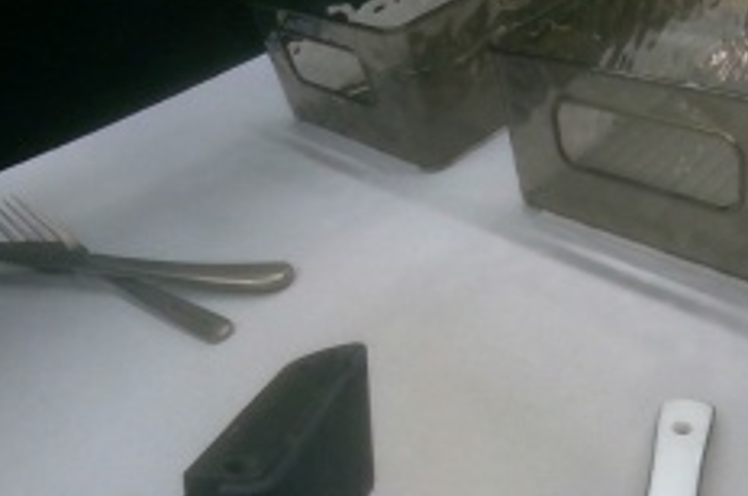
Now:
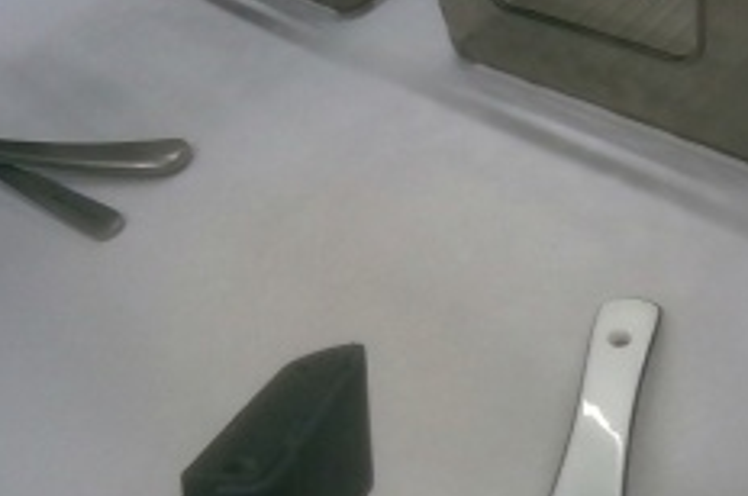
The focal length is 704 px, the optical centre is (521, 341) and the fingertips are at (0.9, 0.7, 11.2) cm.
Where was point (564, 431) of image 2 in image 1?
out of view
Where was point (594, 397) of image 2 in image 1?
[664, 476]
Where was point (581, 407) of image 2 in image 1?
[653, 484]
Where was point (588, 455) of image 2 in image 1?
out of view
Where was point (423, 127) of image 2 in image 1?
[497, 260]
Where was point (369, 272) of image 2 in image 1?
[452, 374]
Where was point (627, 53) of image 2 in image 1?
[676, 204]
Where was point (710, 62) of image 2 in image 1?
out of view
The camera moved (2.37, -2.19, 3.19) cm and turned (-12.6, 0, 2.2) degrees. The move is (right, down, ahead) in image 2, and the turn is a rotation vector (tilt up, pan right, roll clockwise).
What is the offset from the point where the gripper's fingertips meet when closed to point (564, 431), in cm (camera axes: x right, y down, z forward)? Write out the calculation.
Match in image 1: out of view, so can't triangulate
Depth ≈ 18.4 cm
Right of the camera = (x - centre x) × depth / focal length = (564 - 521) × 18.4 / 704 = 1.1 cm
Down from the camera = (y - centre y) × depth / focal length = (431 - 341) × 18.4 / 704 = 2.4 cm
Offset = (right, down, depth) - fingertips = (1.1, 2.4, 18.4) - (0.9, 0.7, 11.2) = (0.2, 1.7, 7.2) cm
Between the fingers? no
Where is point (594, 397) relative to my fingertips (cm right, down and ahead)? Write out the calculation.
Match in image 1: (664, 476)
Lens distortion: small
Without the rotation = (664, 476) rotated by (12.6, 0, -2.2) degrees = (664, 314)
Parallax in y = 314 - 397 = -83 px
Pixels from centre = 314 - 341 = -27 px
Depth = (focal length × move down - pixels from centre × move ahead) / parallax = (704 × (-2.19) - (-27) × 3.19) / (-83) = (-1541.76 - (-86.13)) / (-83) = -1455.63 / (-83) = 17.5 cm
Right of the camera = (x - centre x) × depth / focal length = (594 - 521) × 17.5 / 704 = 1.8 cm
Down from the camera = (y - centre y) × depth / focal length = (397 - 341) × 17.5 / 704 = 1.4 cm
Offset = (right, down, depth) - fingertips = (1.8, 1.4, 17.5) - (0.9, 0.7, 11.2) = (0.9, 0.7, 6.3) cm
Between the fingers? no
